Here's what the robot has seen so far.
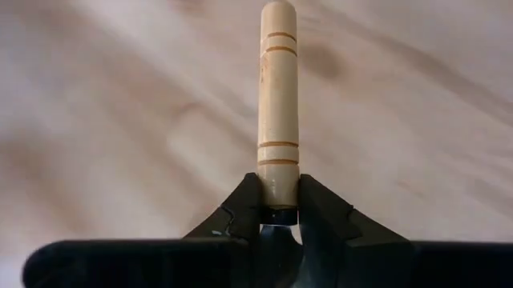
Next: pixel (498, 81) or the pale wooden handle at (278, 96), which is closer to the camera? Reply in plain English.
Pretty sure it's the pale wooden handle at (278, 96).
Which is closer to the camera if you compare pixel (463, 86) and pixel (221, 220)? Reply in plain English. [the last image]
Should be pixel (221, 220).
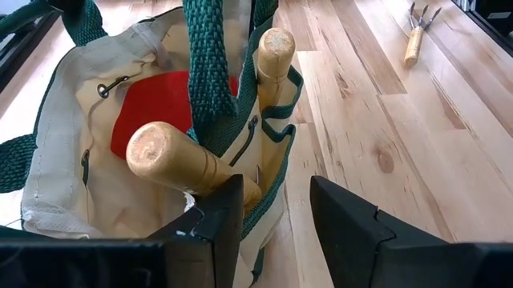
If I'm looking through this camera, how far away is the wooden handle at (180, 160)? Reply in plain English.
The depth is 3.2 in.
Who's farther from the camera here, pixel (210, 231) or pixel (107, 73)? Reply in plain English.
That would be pixel (107, 73).
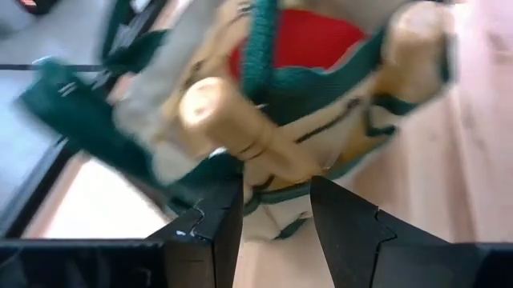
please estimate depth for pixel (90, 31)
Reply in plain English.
Depth: 90.5 in.
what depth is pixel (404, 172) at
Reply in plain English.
It's 8.8 in away.
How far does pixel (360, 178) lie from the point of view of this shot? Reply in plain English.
Close to 9.0 in.
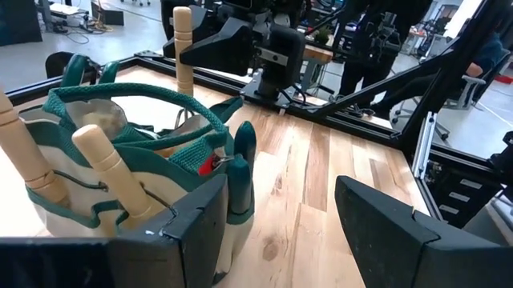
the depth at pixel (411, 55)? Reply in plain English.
It's about 146.6 in away.
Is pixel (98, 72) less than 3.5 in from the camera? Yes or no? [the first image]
no
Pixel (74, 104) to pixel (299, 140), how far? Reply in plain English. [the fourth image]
~18.2 in
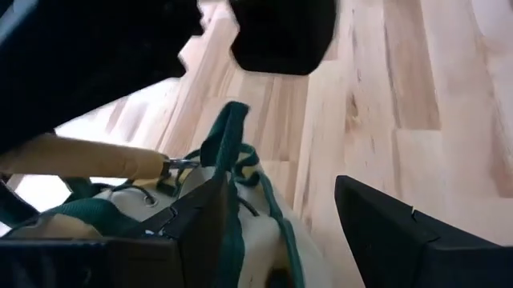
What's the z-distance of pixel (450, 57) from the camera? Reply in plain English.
11.3 in from the camera.
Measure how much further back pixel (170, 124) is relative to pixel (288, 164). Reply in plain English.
Depth difference is 2.8 in.
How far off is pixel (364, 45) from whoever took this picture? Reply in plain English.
Pixel (364, 45) sits about 13.0 in away.
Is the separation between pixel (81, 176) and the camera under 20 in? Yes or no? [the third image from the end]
yes
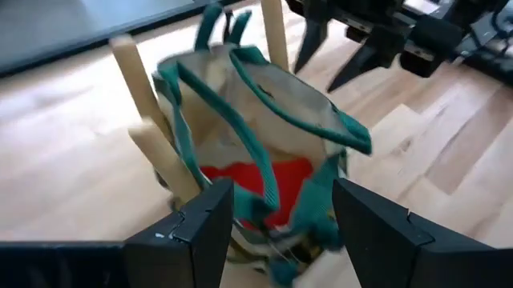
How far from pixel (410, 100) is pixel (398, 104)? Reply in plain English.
About 1.0 in.
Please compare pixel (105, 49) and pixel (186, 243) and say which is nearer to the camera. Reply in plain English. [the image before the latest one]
Pixel (186, 243), by the look of it.
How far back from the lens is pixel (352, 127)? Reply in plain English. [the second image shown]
Pixel (352, 127) sits about 12.1 in away.
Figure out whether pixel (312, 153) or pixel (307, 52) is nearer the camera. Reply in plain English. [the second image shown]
Pixel (312, 153).
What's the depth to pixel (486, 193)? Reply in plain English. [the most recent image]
It's 13.3 in away.
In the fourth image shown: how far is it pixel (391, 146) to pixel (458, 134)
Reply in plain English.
Somewhere around 120.4 in.
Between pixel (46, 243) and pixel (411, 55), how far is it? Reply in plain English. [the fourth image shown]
It's about 178.1 in.
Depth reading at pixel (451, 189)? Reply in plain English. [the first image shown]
Roughly 5.6 in.
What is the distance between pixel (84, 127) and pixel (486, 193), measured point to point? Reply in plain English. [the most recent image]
21.4 in
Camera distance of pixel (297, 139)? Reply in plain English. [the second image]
11.7 in, roughly.
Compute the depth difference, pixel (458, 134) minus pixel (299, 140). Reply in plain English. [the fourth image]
94.5 in.
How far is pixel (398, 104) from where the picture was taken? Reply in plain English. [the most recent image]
16.8 in or so.
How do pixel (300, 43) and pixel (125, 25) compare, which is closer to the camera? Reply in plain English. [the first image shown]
Pixel (300, 43).
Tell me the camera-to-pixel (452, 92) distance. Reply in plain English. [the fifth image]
I'd estimate 10.5 in.
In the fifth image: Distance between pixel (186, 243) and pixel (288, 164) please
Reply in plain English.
It comes to 8.4 in.
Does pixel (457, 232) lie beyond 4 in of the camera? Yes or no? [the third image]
yes
